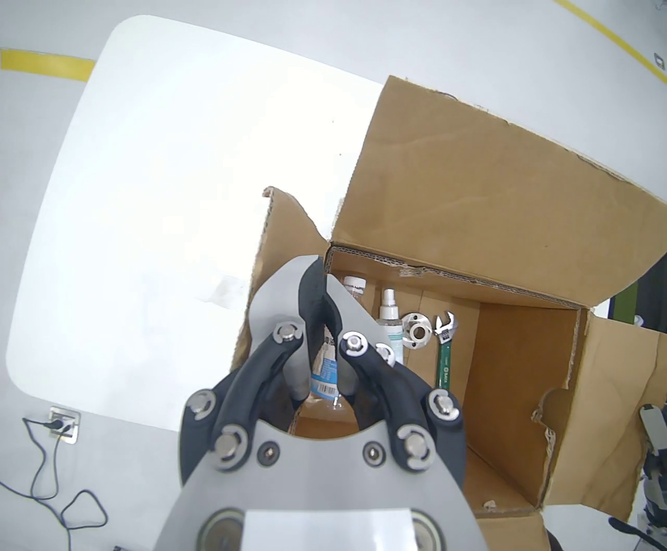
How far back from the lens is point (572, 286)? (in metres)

0.222 metres from the camera.

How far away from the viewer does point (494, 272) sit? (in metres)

I'd estimate 0.217 metres.

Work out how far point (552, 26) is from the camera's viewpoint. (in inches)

Its depth is about 50.0 inches.

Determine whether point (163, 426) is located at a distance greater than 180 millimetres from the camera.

Yes

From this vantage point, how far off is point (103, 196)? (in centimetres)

Approximately 33.0 centimetres.

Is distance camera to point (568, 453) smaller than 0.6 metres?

Yes

